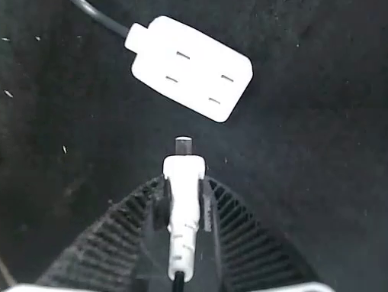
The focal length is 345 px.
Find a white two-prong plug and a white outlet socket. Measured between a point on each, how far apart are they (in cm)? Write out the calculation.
White two-prong plug: at (181, 213), depth ≈ 11.5 cm
White outlet socket: at (191, 79), depth ≈ 15.2 cm
Difference across the image ≈ 5.1 cm
Depth difference = 15.2 - 11.5 = 3.7 cm
Straight-line distance = √(difference across the image² + depth difference²) = √(5.1² + 3.7²) = 6.3 cm
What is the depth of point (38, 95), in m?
0.179
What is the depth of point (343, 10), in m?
0.154
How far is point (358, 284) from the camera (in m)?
0.227
